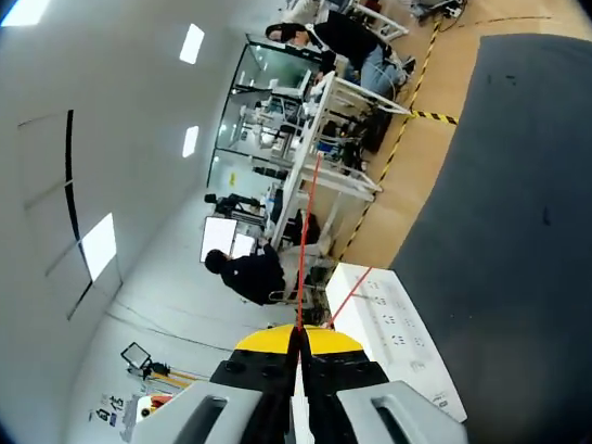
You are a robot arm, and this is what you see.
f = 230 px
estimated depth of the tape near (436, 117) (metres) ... 1.3
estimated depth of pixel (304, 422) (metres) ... 0.3
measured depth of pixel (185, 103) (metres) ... 3.2
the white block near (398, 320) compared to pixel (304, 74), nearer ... white block near (398, 320)
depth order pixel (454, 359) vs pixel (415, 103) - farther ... pixel (415, 103)
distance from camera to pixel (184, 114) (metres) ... 3.4
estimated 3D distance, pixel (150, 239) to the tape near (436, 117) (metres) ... 4.3
